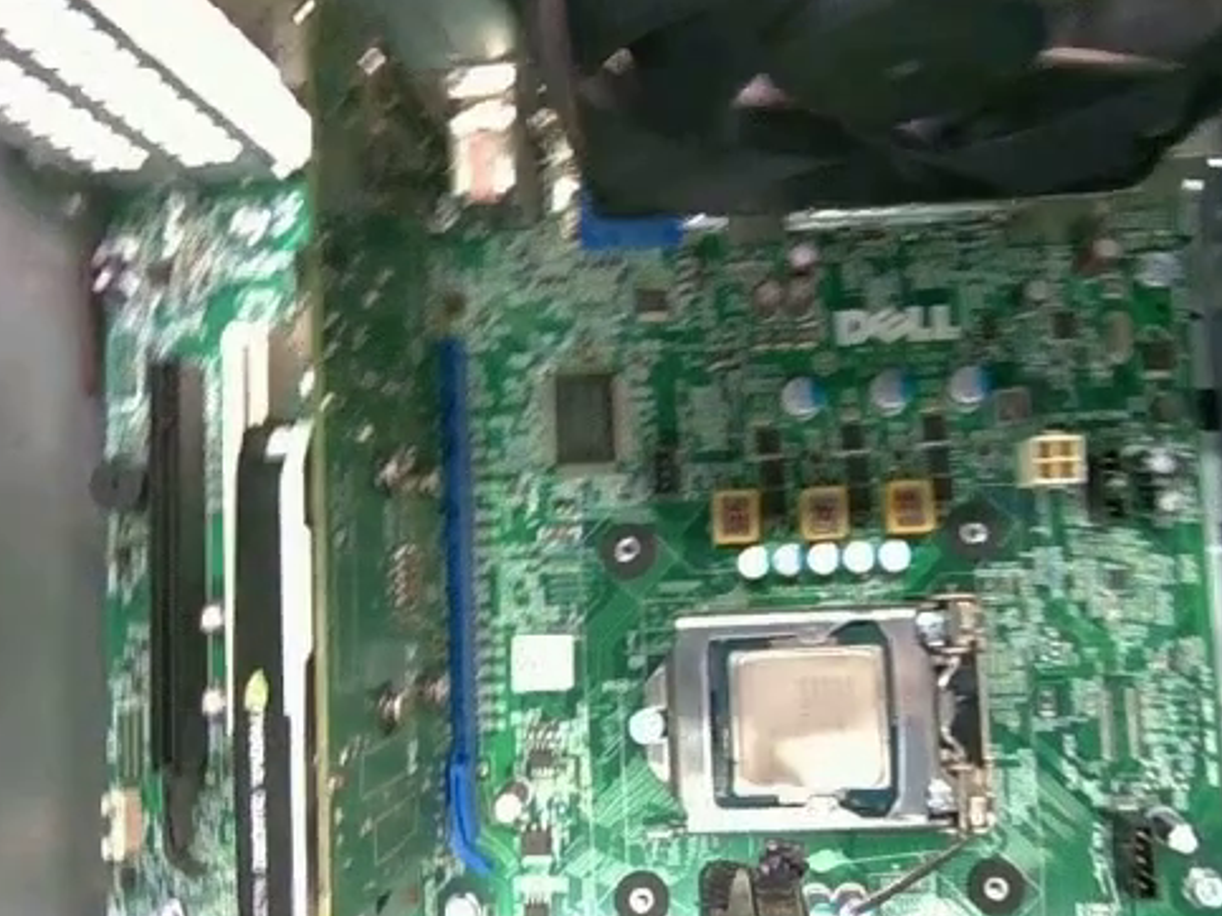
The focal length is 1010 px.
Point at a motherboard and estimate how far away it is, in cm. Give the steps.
Pixel: (573, 560)
Edges: (110, 578), (1200, 500)
Span in pixels = sqrt((1200 - 110)**2 + (578 - 500)**2) = 1093 px
Real span ~ 24.1 cm
Distance = focal length * real span / span in pixels = 1010 * 24.1 / 1093 = 22.3 cm
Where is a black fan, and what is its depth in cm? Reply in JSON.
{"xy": [757, 36], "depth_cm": 12.4}
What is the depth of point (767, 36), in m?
0.12
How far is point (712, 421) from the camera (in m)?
0.22
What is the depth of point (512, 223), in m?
0.22
